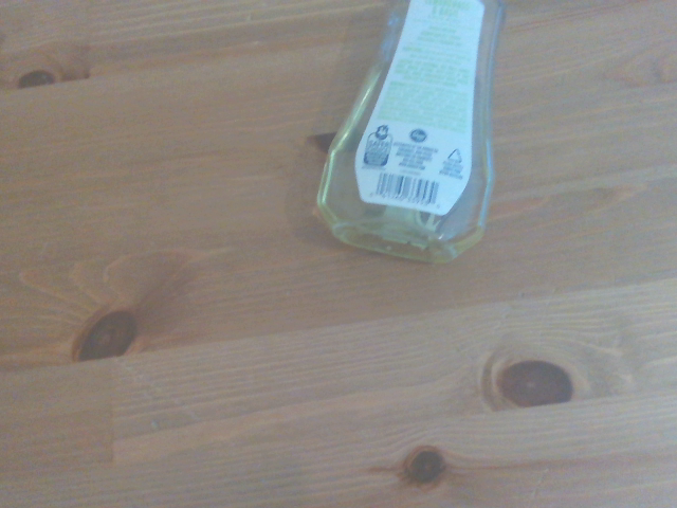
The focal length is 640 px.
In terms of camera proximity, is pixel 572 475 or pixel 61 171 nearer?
pixel 572 475

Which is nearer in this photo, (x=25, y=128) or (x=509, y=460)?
(x=509, y=460)

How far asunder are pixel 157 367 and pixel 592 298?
0.201 m

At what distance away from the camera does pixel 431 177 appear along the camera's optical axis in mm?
287

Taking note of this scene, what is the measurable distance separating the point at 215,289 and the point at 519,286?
0.144m

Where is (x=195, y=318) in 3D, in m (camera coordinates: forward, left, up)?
(0.306, 0.068, -0.031)

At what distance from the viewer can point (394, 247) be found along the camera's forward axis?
0.298 metres

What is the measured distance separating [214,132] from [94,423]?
0.509ft

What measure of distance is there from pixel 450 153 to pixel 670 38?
0.149 meters

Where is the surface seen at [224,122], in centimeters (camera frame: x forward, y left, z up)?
(34.2, 6.0, 7.0)

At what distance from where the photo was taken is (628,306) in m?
0.290

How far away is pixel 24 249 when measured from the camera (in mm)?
325

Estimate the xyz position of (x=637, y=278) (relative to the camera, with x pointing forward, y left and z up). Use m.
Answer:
(0.295, -0.136, -0.011)

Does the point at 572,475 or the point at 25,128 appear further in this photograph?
the point at 25,128

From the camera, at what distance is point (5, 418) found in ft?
0.967

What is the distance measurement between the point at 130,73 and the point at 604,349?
281 millimetres

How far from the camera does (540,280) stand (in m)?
0.298

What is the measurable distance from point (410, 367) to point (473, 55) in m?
0.156

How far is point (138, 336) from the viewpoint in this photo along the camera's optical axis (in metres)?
0.305

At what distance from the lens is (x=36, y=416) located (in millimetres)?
294

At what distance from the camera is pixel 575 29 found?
344mm
